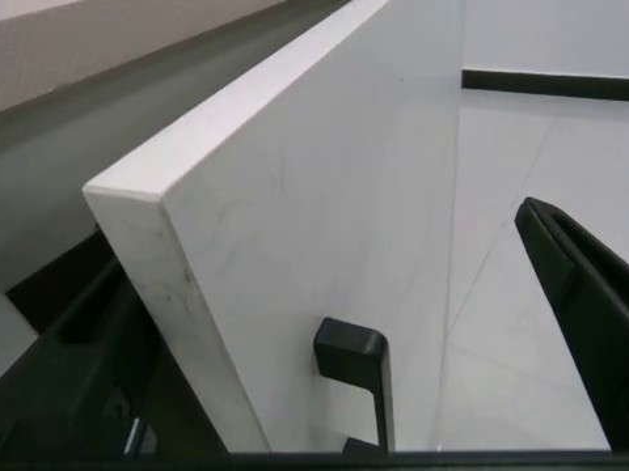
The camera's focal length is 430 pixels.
### I want to know how far the spot at (537, 39) is from the camera.
~1.49 m

### What's the range from the camera to the spot at (560, 54)?
~1.50 m

### depth from camera for the spot at (554, 135)
~1.36 m

### What's the camera's distance to the spot at (523, 418)?
~0.75 m

### Find the distance between the spot at (535, 63) and the camera.
~1.54 m

